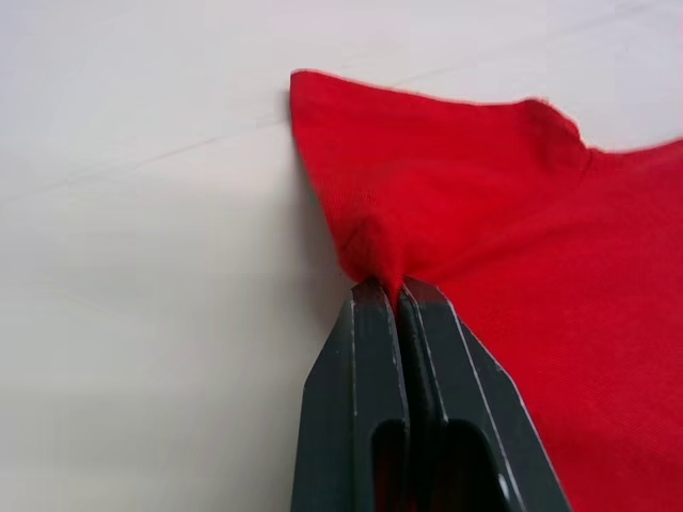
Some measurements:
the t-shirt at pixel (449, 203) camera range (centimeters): 12.6
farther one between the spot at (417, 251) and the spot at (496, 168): spot at (496, 168)
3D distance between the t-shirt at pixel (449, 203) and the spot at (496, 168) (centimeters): 3.2
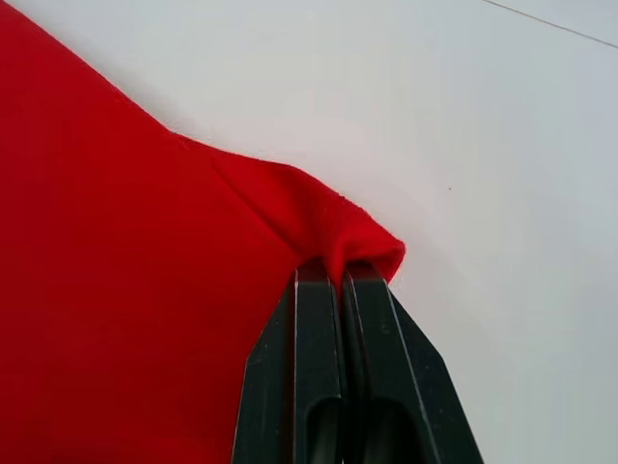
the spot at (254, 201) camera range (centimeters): 11.0
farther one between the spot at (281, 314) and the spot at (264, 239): spot at (264, 239)
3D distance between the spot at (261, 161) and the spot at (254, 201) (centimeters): 1.3
